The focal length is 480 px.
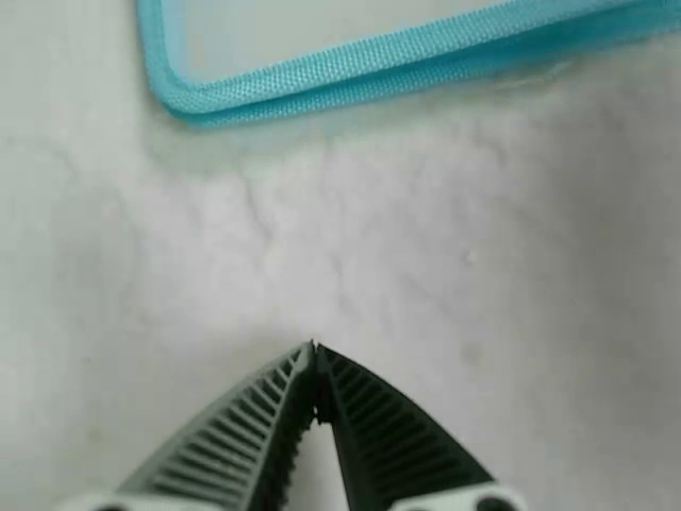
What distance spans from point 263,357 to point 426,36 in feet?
0.366

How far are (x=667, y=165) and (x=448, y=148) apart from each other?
0.063 metres

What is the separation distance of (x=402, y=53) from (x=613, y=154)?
7.0cm

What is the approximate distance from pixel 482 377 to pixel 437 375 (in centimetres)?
1.3

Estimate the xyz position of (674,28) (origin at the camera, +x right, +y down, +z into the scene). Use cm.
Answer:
(10.3, -6.6, 14.4)

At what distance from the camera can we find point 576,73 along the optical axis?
0.149m

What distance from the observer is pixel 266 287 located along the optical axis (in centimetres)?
15.8

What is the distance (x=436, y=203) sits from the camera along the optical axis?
0.497ft

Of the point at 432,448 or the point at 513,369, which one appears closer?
the point at 432,448

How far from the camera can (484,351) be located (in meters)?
0.145

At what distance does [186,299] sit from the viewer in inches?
6.35

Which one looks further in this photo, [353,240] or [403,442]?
[353,240]

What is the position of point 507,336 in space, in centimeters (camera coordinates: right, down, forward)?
(5.3, 2.6, 14.4)

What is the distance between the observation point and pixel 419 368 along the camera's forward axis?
14.8 centimetres

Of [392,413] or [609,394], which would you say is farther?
[609,394]

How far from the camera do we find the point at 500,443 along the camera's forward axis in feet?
0.466

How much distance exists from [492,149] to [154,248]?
11.5 cm

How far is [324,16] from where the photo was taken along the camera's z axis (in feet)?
0.560

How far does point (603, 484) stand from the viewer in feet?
0.450

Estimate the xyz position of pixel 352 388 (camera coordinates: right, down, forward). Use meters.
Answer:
(0.005, 0.030, 0.106)

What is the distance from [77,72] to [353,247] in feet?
0.406
